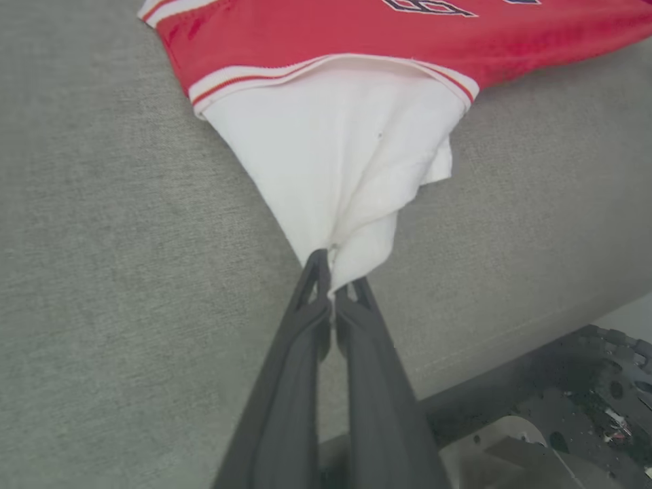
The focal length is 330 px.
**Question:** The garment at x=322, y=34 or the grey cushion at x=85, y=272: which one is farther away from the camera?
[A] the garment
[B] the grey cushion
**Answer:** A

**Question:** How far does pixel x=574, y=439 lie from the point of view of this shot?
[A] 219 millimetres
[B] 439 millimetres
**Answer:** B

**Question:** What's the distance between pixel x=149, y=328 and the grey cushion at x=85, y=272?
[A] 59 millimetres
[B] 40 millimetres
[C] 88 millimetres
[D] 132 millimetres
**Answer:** B

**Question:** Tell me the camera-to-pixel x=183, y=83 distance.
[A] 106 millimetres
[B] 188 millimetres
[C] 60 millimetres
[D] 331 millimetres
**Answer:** B

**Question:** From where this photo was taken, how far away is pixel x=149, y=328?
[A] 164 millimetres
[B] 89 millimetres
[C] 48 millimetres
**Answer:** A

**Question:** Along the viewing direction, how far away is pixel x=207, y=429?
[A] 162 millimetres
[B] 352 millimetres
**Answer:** A

